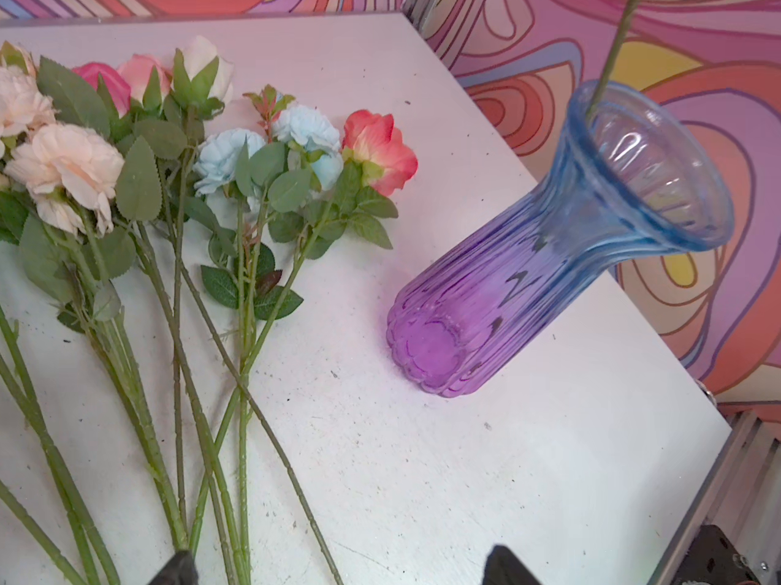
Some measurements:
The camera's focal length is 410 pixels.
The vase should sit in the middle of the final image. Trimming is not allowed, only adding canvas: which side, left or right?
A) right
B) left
A
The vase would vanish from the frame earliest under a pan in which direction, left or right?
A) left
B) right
A
